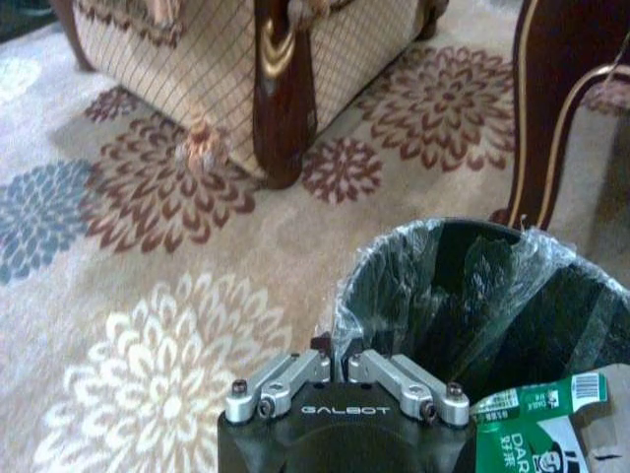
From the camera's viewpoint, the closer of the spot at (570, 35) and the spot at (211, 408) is the spot at (570, 35).
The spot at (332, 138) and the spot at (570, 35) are 63 cm apart.
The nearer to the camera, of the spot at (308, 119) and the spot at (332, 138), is the spot at (308, 119).
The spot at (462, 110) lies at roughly 103 cm from the camera.
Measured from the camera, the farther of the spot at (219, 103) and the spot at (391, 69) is the spot at (391, 69).
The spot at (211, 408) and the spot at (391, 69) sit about 106 cm from each other.
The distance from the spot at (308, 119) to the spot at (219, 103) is 23 cm.
